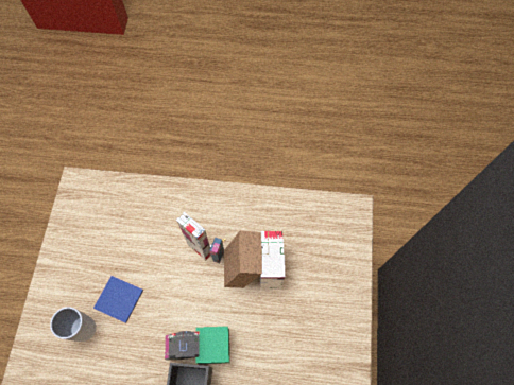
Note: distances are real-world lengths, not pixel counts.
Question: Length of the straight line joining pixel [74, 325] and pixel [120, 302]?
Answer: 102mm

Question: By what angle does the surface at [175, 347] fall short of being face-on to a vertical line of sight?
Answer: 53 deg

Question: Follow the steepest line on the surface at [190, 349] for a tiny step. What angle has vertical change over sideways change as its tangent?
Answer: 37 deg

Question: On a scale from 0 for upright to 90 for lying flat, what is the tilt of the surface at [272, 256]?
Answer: 90 deg

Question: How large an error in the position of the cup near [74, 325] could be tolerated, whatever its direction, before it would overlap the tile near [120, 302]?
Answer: 18mm

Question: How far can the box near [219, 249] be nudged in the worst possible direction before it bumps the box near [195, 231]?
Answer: 8mm

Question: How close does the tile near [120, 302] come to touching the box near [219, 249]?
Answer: 157mm

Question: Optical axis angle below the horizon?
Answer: 65 deg

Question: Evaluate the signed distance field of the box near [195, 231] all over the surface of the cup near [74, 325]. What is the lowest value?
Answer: 244mm

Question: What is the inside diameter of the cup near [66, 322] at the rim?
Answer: 54mm

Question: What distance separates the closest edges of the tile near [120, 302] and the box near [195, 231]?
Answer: 133mm

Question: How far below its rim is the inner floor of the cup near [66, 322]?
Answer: 85mm

